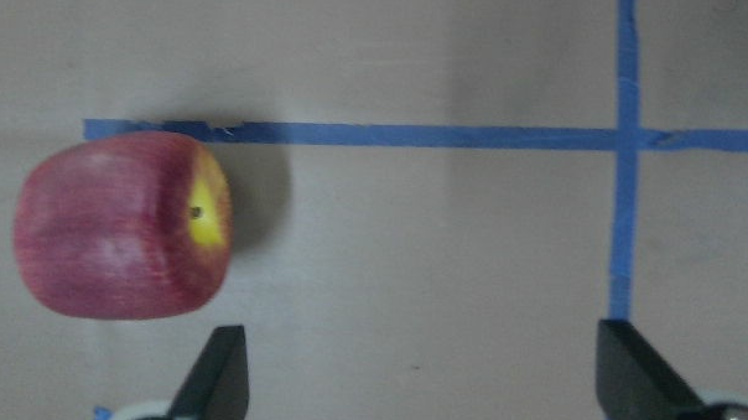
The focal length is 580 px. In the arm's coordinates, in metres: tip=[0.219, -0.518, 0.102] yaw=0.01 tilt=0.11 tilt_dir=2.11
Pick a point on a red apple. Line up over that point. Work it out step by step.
Red apple: pixel (123, 232)
Where the gripper would land: (414, 248)
Offset right in the image ≈ -0.105 m
Offset up in the image ≈ 0.022 m
Image right, in the arm's axes = (cos(yaw), sin(yaw)) = (cos(0.01), sin(0.01)) = (1.000, 0.010)
Image up, in the arm's axes = (-sin(yaw), cos(yaw)) = (-0.010, 1.000)
Move = offset right · image right + offset up · image up = -0.105 · (1.000, 0.010) + 0.022 · (-0.010, 1.000) = (-0.105, 0.021) m
New position = tip + move = (0.219, -0.518) + (-0.105, 0.021) = (0.114, -0.497) m
Length of the move = √((-0.105)² + 0.021²) = 0.107 m
Lined up before the move (within 0.02 m)? 0.107 ≥ 0.02, so no
